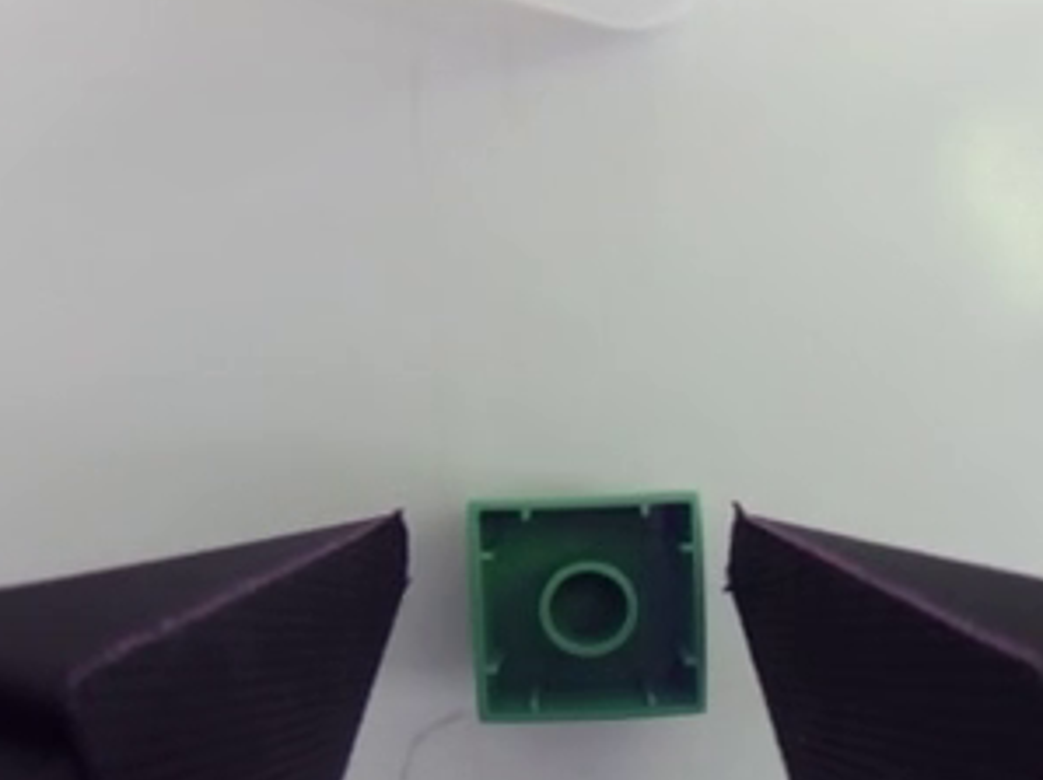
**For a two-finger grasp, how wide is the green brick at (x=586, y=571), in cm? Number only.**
3.1

